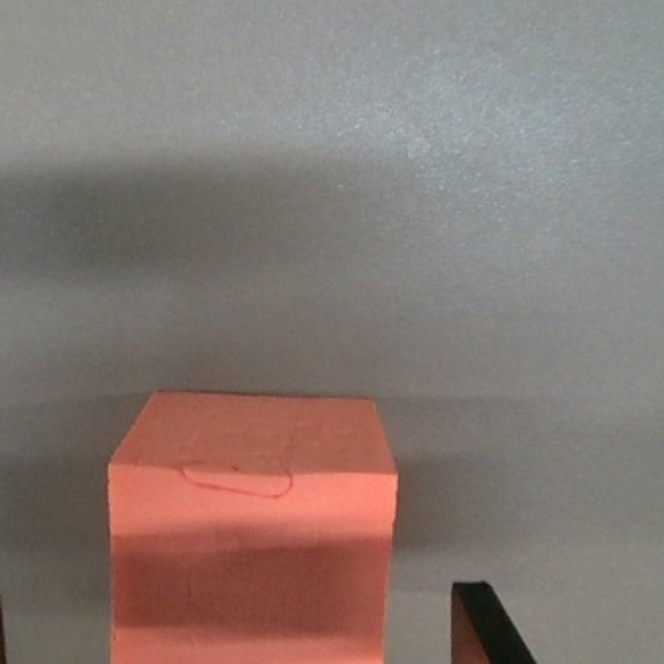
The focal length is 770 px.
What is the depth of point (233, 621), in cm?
17.3
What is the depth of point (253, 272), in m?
0.215
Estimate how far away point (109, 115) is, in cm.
20.8
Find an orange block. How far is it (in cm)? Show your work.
Position in the image: (249, 503)
Endpoints: (114, 551), (389, 561)
Apparent size = sqrt((389 - 114)^2 + (561 - 551)^2) = 275 px
True size: about 6.1 cm
Depth = focal length * true size / apparent size = 770 * 6.1 / 275 = 17.1 cm
